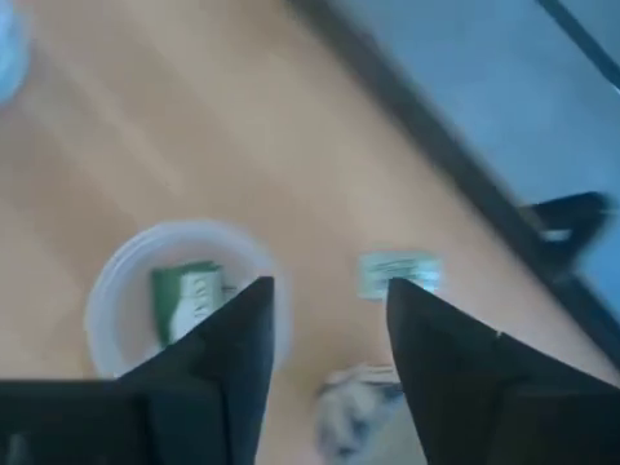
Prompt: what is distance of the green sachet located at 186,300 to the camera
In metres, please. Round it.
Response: About 0.26 metres.

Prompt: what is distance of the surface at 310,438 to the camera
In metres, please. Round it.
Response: About 0.27 metres.

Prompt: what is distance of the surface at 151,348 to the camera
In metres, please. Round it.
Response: About 0.25 metres.

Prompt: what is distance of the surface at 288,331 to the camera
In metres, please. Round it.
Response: About 0.28 metres.

